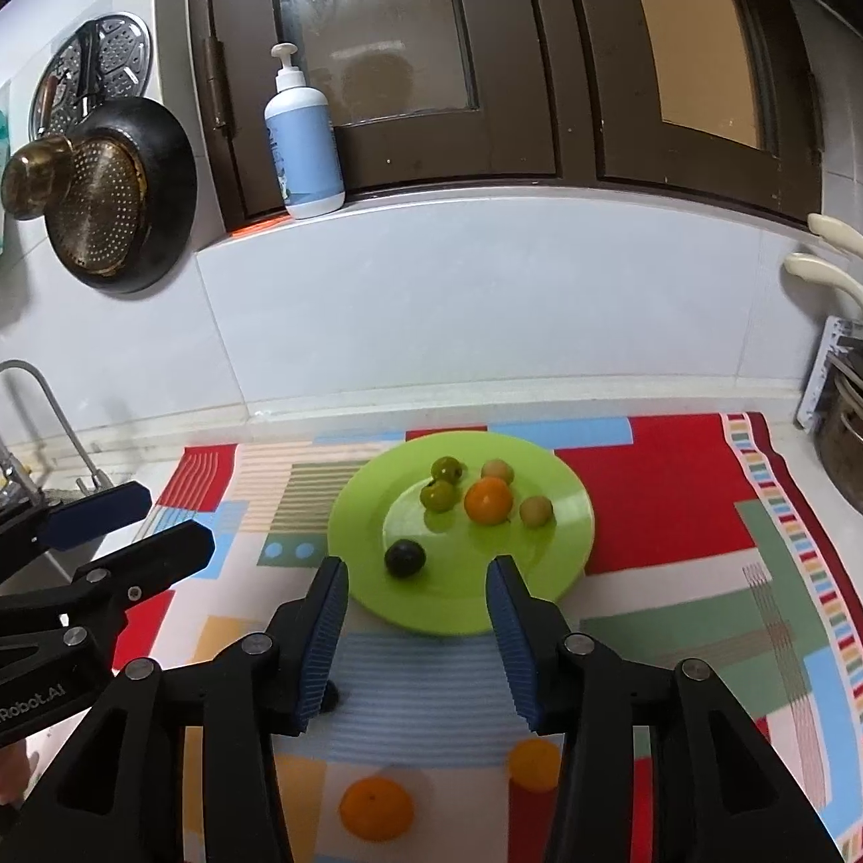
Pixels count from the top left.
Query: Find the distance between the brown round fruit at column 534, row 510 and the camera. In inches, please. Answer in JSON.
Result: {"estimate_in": 12.4}
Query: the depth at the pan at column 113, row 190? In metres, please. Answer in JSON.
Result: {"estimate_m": 0.239}
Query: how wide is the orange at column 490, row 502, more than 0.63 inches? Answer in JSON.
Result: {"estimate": true}
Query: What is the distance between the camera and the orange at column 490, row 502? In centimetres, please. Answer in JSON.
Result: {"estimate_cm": 31.7}
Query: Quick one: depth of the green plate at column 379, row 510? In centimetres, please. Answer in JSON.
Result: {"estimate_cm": 35.9}
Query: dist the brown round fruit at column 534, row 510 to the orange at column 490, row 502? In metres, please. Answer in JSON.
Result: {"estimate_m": 0.037}
